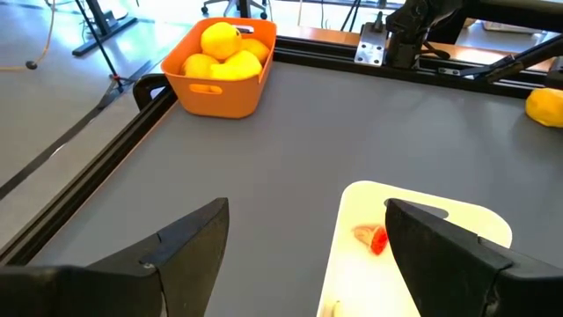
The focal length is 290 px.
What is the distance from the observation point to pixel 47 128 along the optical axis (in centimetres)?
176.0

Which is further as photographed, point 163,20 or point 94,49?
point 163,20

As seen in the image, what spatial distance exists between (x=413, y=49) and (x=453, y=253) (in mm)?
507

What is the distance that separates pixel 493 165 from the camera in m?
0.386

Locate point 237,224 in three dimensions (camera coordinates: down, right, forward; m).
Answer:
(0.073, -0.054, 0.327)

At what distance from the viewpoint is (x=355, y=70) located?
54.0cm

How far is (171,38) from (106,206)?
8.762ft

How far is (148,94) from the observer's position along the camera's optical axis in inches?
18.93

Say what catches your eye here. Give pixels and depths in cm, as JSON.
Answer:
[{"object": "orange basket", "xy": [215, 95], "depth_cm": 41.4}]

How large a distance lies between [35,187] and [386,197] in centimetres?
180.8

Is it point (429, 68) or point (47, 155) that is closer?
point (429, 68)

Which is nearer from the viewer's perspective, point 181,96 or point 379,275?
point 379,275

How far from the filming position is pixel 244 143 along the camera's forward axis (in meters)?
0.417

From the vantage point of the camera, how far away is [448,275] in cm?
7.2

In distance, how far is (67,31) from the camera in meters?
2.668

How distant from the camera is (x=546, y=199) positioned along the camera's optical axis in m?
0.348

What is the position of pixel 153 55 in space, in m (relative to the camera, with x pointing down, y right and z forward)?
(-0.901, -1.104, 2.391)

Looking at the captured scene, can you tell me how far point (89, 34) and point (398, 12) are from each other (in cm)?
306.4
